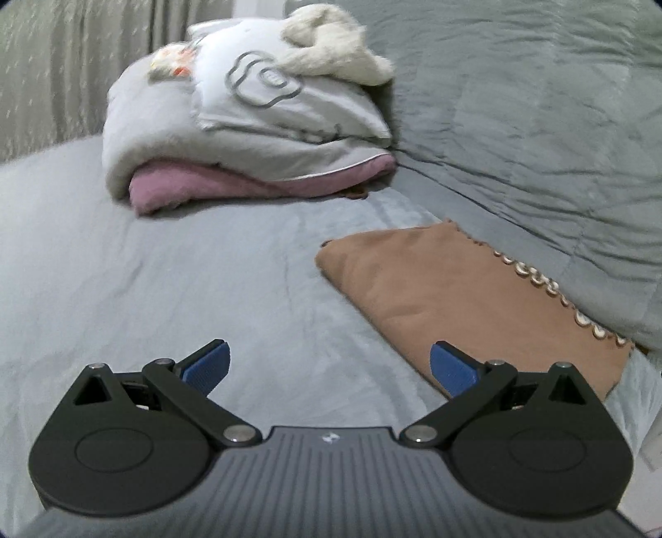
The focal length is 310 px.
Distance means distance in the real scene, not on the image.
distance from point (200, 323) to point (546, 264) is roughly 17.7 inches
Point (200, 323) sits 11.5 inches from the camera.
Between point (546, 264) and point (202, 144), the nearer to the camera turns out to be point (546, 264).
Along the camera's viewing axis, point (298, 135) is 19.9 inches out.
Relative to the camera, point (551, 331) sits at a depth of 11.5 inches.
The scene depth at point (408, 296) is 12.5 inches.
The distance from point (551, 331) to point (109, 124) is 33.7 inches.
